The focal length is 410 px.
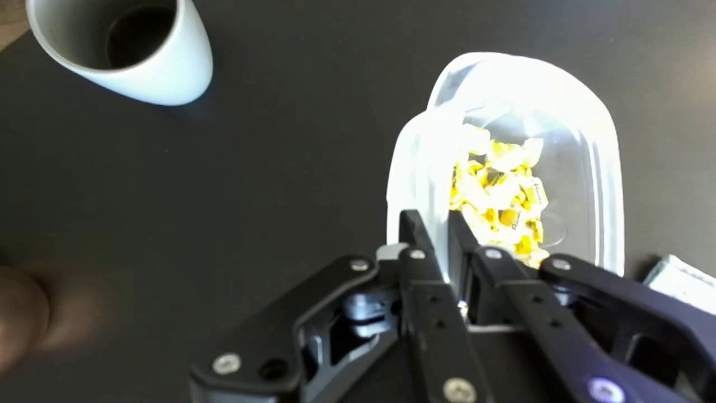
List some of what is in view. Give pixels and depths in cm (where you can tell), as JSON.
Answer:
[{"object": "clear rounded-square plastic container", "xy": [581, 168]}, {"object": "grey mug", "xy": [179, 67], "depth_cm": 26.6}]

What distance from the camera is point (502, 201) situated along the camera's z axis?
0.20 m

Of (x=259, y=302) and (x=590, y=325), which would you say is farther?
(x=259, y=302)

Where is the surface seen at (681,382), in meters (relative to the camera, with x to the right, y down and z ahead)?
(0.071, 0.039, 0.091)

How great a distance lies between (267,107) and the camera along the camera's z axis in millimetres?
358

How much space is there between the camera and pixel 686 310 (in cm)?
10.0

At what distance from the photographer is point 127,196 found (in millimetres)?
347

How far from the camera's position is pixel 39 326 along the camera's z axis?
32.2cm

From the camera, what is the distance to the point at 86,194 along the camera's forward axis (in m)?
0.35

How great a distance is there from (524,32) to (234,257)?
1.078 feet

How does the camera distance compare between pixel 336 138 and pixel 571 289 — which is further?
pixel 336 138

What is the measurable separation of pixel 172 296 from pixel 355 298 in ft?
0.92

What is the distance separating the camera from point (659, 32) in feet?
1.26

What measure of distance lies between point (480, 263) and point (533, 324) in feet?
0.13

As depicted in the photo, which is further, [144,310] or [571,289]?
[144,310]

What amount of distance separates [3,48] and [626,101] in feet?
1.80

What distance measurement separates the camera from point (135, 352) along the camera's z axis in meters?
0.34

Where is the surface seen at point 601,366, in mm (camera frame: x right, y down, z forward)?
(43, 29, 73)
